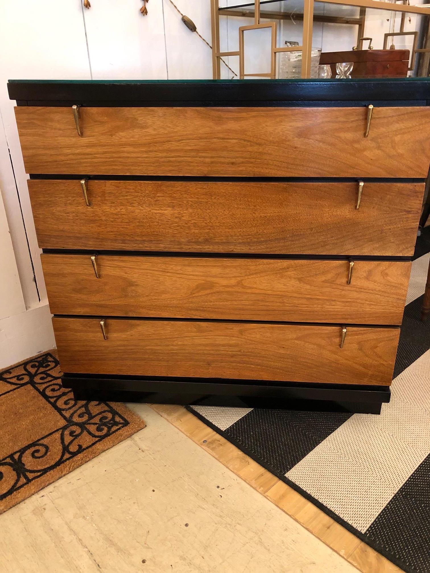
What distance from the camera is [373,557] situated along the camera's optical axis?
2.62 feet

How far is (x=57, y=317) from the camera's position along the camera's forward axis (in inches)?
42.1

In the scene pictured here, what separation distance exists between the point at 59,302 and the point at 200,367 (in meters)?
0.38

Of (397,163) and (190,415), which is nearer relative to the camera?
(397,163)

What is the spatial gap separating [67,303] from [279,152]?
606 millimetres

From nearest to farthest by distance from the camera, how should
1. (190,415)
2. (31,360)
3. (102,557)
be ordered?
1. (102,557)
2. (190,415)
3. (31,360)

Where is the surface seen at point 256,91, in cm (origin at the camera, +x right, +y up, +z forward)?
(8, 37, 82)

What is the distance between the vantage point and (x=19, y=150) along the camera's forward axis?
3.99ft

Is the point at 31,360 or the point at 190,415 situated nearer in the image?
the point at 190,415

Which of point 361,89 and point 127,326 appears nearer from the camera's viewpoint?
point 361,89

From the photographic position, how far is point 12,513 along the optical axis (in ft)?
2.91

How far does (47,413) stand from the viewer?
3.79 feet

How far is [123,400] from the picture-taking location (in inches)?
46.7

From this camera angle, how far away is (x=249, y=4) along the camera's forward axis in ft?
4.46

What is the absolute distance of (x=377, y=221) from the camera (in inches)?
35.7

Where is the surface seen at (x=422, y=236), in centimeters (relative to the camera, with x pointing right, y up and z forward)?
(117, 28, 243)

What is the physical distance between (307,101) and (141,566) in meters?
0.92

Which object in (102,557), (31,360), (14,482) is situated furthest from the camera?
(31,360)

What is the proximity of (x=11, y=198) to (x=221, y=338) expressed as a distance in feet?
2.42

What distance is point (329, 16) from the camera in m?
1.51

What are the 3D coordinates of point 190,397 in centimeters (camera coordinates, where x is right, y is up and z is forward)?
(-7, -30, 116)

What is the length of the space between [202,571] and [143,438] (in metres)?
0.36

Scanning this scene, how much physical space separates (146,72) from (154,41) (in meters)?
0.09
